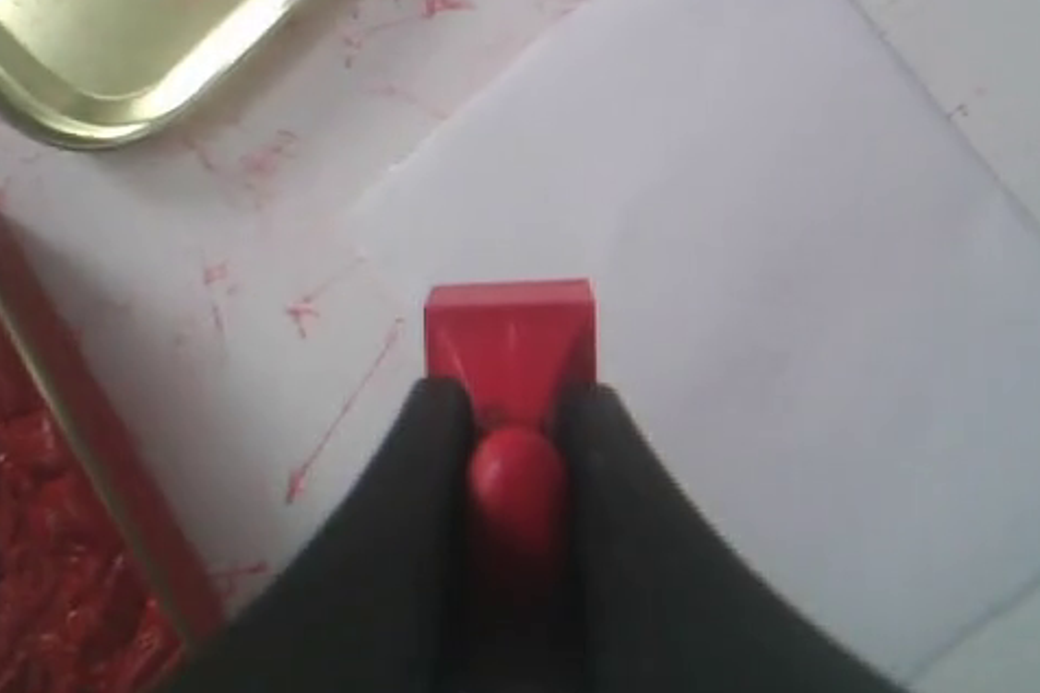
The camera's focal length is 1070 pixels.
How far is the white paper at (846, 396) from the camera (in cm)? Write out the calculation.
Actual span ≈ 14.8 cm
Endpoints: (539, 45), (1020, 594)
Apparent span = √((1020 − 539)² + (594 − 45)²) = 730 px
Distance = focal length × actual span / apparent span = 1070 × 14.8 / 730 = 21.7 cm
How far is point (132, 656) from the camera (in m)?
0.213
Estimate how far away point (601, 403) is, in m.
0.116
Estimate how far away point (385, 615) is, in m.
0.082
